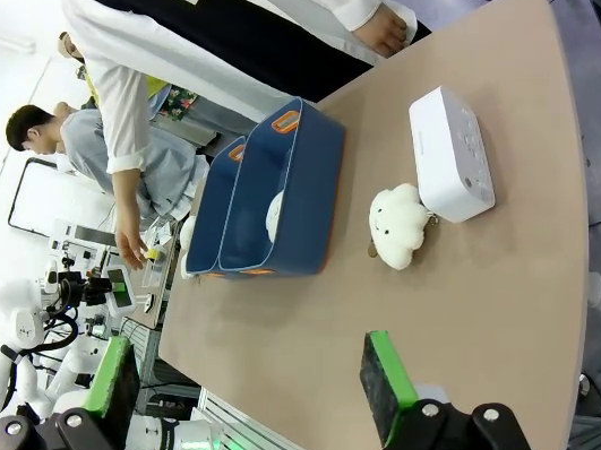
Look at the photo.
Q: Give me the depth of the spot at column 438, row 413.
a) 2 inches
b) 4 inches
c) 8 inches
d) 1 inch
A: b) 4 inches
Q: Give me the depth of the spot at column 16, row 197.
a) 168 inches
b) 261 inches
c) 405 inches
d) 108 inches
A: a) 168 inches
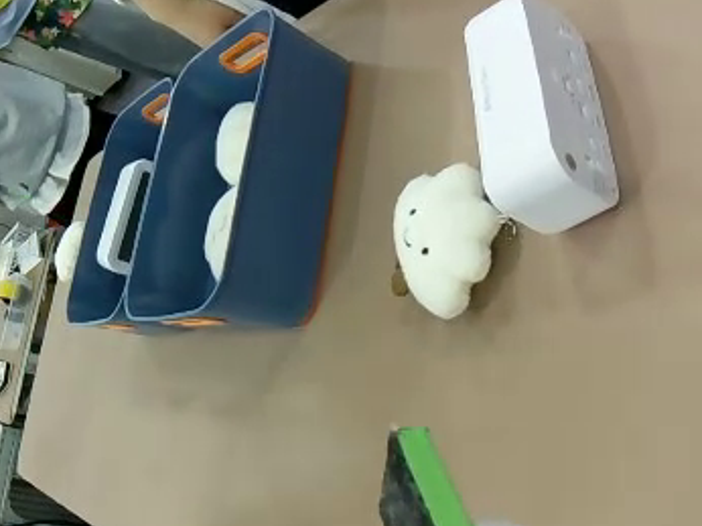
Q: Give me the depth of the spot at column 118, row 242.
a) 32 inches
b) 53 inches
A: a) 32 inches
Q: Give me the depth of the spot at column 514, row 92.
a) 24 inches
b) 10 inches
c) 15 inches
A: c) 15 inches
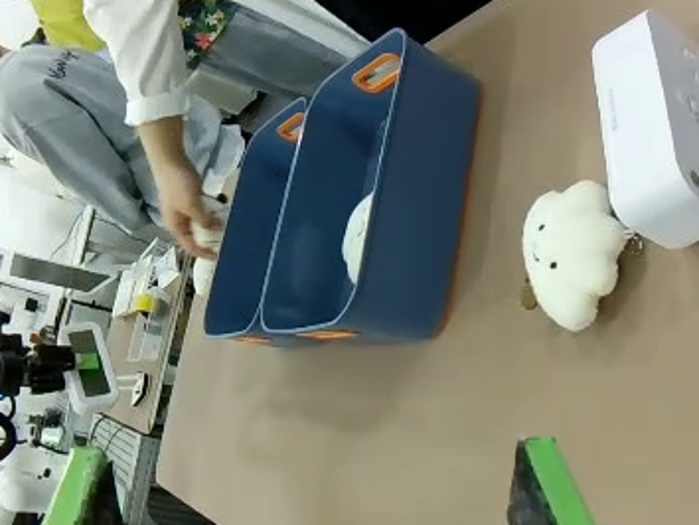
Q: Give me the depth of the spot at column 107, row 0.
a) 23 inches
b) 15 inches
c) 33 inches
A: c) 33 inches
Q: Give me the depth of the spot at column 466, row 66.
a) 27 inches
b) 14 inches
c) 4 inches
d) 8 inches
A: a) 27 inches
